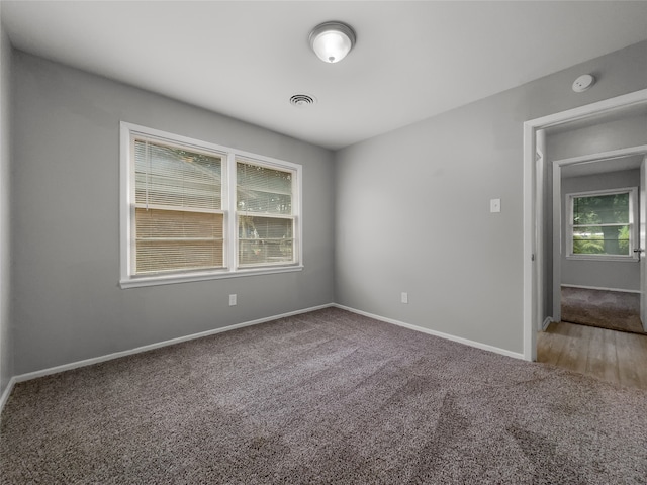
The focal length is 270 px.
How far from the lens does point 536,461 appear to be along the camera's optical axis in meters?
1.32

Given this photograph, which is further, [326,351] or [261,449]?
[326,351]

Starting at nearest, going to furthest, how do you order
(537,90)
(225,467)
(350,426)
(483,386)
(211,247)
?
1. (225,467)
2. (350,426)
3. (483,386)
4. (537,90)
5. (211,247)

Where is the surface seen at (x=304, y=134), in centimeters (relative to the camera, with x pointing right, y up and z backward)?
(-26, 147, -372)

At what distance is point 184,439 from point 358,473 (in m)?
0.94

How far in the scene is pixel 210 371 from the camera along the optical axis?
2240 mm

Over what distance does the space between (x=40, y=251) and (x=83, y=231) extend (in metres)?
0.29

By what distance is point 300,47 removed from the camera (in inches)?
80.2

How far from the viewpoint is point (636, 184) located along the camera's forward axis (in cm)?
518

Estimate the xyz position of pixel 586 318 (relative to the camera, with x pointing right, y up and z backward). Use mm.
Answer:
(3546, -1028, -3660)

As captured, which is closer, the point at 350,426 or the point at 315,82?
the point at 350,426

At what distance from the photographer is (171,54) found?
210 centimetres

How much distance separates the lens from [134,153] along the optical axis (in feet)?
8.56

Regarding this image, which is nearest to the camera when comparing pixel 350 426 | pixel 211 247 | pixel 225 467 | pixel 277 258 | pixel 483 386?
pixel 225 467

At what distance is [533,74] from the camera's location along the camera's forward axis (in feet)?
7.61

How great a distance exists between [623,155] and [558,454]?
3.60 meters

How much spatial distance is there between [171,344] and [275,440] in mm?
1823

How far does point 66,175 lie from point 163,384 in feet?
6.11

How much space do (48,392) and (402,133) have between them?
4095mm

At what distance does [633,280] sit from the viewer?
17.3 feet

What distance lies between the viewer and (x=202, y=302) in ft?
9.81

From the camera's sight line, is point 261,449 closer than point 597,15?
Yes

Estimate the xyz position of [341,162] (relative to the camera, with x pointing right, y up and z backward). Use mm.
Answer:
(276, 1254, -4242)
